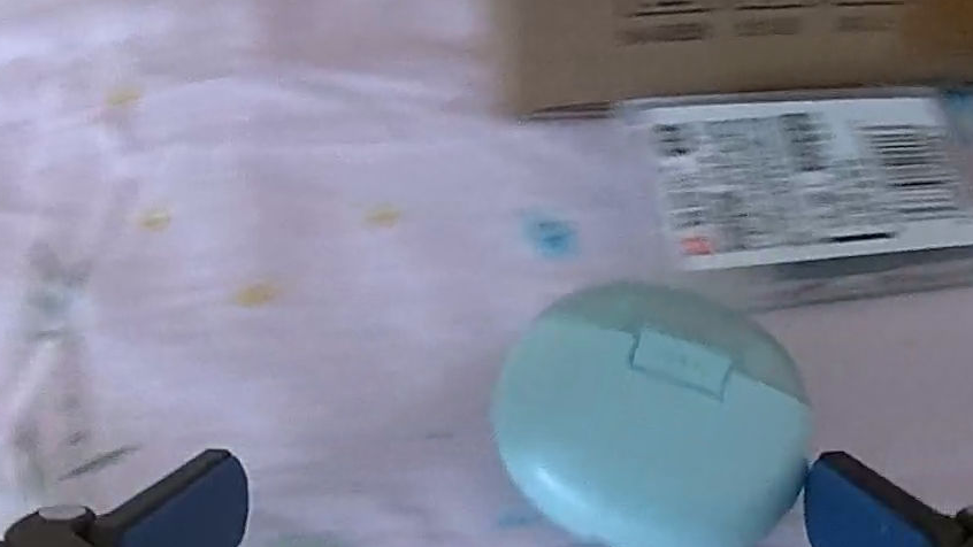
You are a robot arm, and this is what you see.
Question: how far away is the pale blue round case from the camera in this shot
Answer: 0.13 m

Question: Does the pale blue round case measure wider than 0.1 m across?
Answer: no

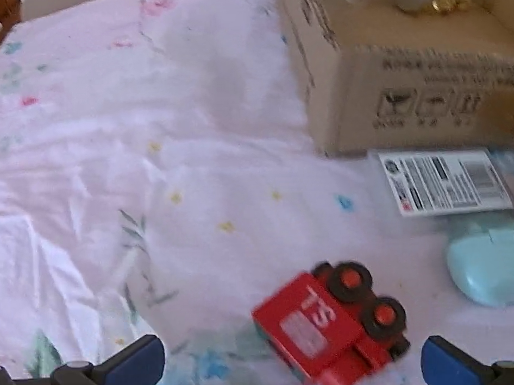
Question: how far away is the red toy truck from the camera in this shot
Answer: 0.15 m

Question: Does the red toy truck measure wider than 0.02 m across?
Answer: yes

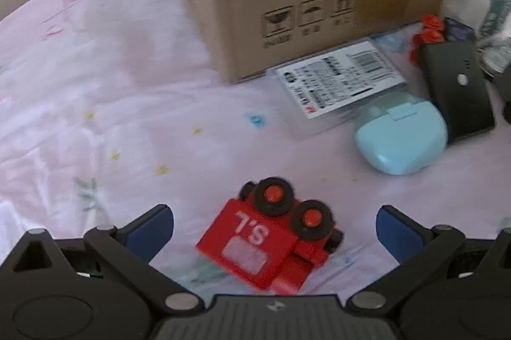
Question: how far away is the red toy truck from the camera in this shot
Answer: 0.13 m

